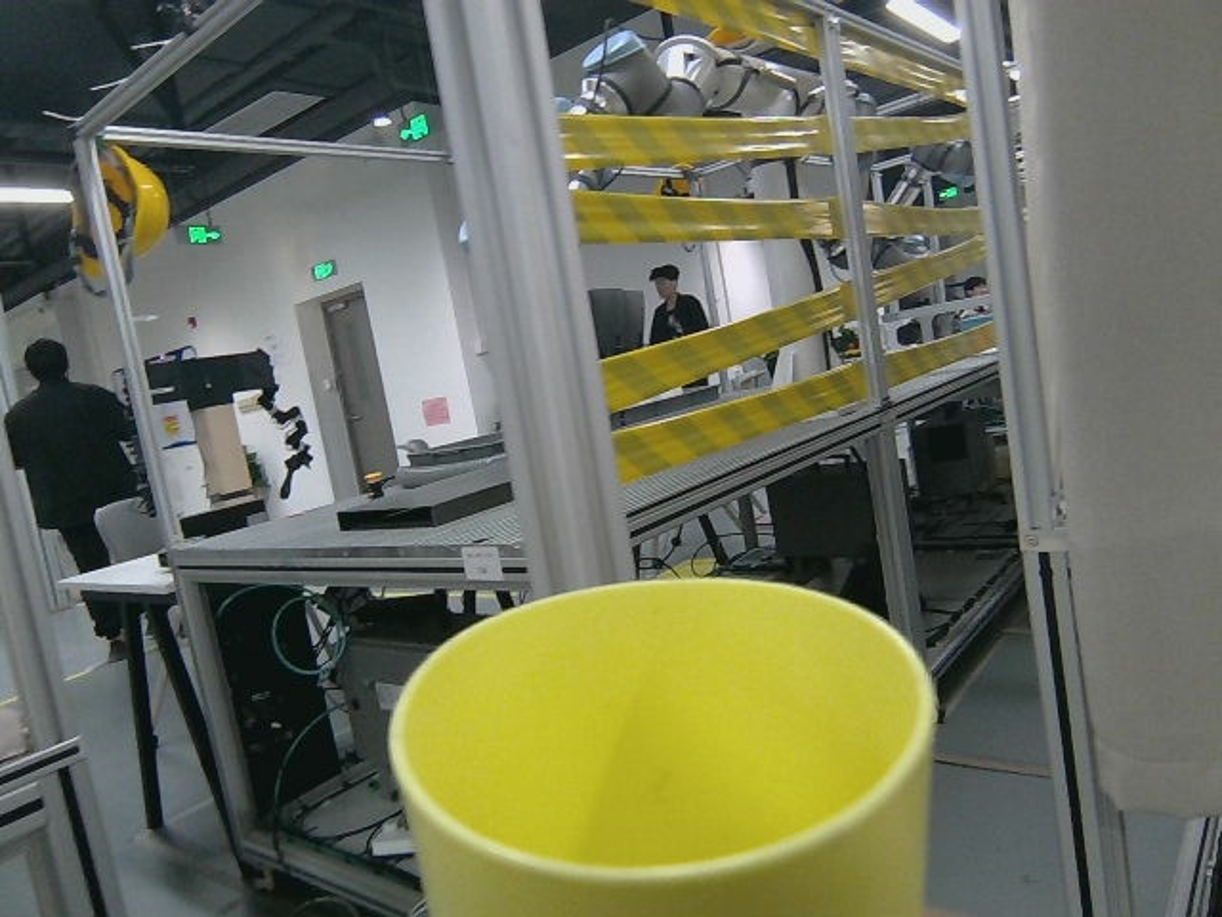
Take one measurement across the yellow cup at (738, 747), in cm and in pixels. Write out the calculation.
Real span ≈ 6.7 cm
Opposite edges: (390, 747), (930, 747)
Apparent span = 930 - 390 = 540 px
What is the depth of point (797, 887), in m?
0.091
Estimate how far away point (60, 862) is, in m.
0.716
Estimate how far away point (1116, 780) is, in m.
0.770
